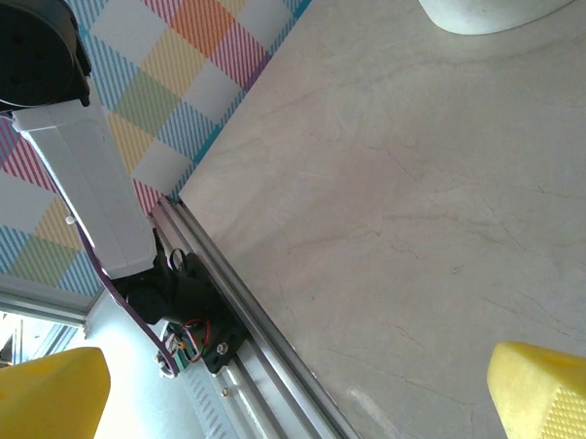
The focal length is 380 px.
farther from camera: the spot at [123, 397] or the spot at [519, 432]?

The spot at [123, 397]

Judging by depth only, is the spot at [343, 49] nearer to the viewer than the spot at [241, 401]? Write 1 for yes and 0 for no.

0

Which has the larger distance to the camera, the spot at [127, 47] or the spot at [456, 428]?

The spot at [127, 47]

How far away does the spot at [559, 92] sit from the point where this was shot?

33.1cm

